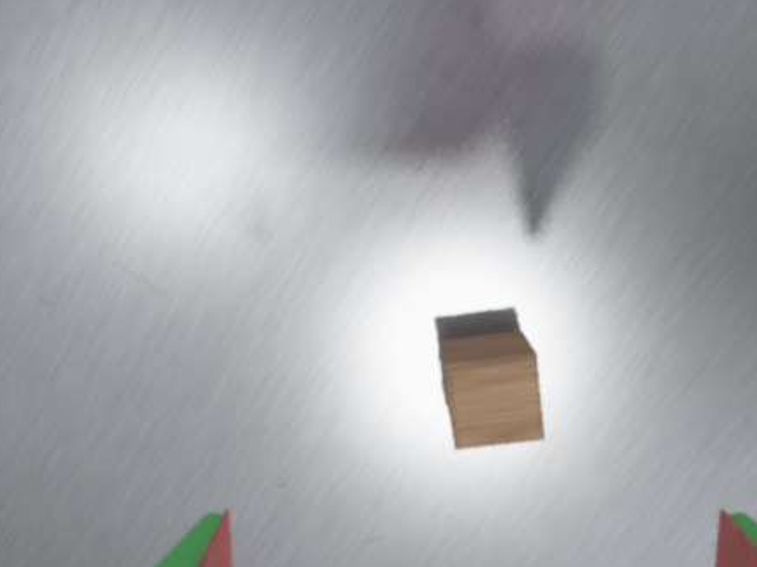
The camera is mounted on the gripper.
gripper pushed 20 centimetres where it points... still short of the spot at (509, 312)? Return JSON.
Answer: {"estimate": false}
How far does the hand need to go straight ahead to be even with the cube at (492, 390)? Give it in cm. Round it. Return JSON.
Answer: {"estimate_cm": 8}
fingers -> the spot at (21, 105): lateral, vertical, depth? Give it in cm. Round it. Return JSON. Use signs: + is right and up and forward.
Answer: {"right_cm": -12, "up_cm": 7, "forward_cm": 11}
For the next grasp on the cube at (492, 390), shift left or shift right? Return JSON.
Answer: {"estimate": "right"}
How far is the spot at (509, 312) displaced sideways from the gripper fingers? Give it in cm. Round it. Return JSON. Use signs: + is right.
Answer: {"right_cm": 2}
